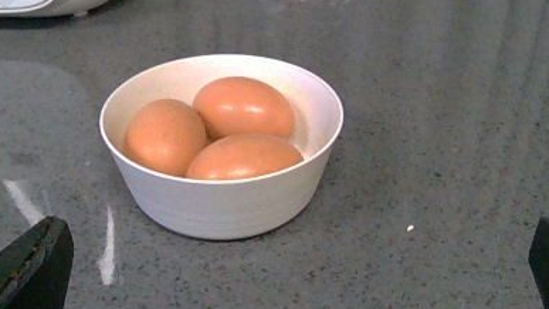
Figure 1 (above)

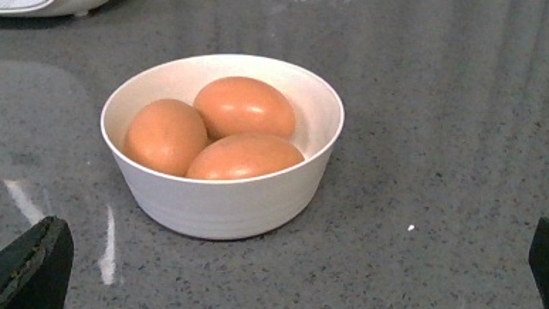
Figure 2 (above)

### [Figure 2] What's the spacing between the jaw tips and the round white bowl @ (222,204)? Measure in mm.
141 millimetres

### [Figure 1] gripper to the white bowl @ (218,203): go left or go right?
Left

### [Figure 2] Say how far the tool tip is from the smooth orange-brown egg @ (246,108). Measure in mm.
197 millimetres

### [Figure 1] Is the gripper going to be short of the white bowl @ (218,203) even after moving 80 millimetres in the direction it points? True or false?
True

